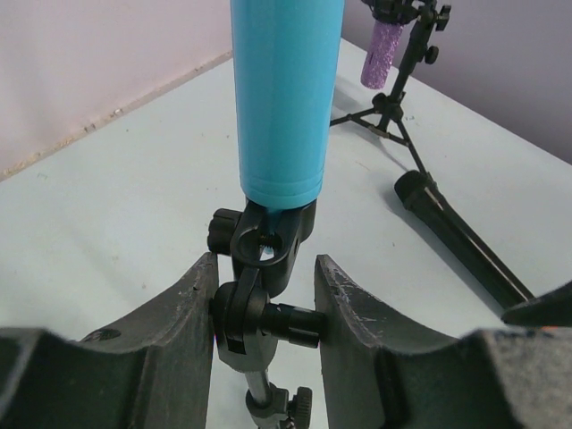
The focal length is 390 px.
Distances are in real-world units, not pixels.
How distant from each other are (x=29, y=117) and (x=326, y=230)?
416 millimetres

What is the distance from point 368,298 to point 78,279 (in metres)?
0.411

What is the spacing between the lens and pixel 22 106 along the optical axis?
0.477 meters

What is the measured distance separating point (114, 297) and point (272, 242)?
1.123ft

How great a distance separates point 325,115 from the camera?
0.405 feet

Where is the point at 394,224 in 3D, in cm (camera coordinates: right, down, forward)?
(14.2, 1.3, 50.8)

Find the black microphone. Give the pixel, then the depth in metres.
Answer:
(458, 239), 0.469 metres

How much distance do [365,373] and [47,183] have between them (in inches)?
21.02

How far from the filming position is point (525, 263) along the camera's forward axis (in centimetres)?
49.4

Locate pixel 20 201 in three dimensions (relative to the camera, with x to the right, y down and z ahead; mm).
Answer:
(-333, -16, 468)

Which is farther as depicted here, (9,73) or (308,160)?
(9,73)

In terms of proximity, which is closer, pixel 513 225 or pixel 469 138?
pixel 513 225

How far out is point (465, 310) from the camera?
0.448 meters

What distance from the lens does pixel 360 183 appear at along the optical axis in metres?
0.542

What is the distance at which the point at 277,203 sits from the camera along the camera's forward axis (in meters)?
0.135

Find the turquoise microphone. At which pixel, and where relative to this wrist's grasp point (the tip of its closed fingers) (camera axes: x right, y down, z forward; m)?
(284,98), offset (0.006, -0.053, -0.038)

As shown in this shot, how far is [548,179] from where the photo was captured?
0.584 meters

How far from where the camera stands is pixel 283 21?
97 millimetres

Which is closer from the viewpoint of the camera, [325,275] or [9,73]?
[325,275]
